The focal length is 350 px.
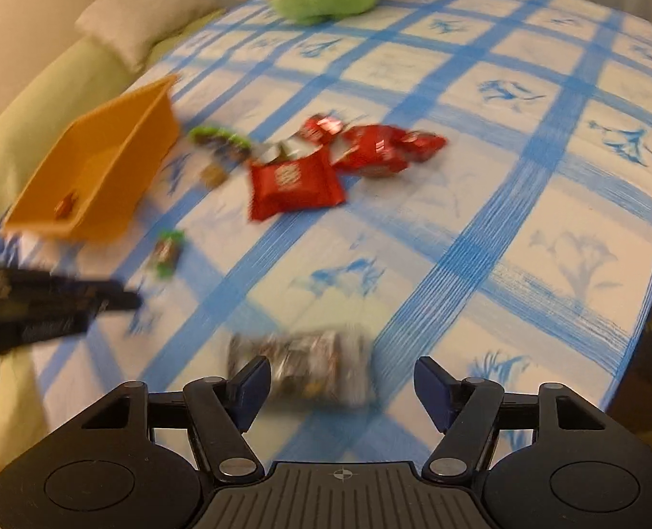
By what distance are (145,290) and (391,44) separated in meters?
0.364

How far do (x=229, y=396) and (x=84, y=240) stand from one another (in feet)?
1.202

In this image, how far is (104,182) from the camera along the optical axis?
27.3 cm

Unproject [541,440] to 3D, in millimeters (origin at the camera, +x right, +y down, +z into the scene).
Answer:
(44, 36, 57)

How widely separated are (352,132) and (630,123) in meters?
0.243

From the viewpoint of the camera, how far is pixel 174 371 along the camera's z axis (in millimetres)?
226

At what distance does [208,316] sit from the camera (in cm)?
24.0

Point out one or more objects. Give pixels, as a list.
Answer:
- clear silvery packet (309, 368)

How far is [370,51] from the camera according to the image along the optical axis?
14.01 inches

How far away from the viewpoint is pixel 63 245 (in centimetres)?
37.1

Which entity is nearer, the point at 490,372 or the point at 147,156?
the point at 490,372

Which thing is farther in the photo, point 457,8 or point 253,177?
point 457,8

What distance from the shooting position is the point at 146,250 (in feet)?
0.987

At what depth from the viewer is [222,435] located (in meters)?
0.068

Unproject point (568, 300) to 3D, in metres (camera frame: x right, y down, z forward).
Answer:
(0.135, 0.019, 0.168)

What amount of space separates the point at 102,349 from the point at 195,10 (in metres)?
1.335

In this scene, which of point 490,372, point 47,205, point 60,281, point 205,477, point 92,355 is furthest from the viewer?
point 47,205

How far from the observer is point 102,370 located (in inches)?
9.80
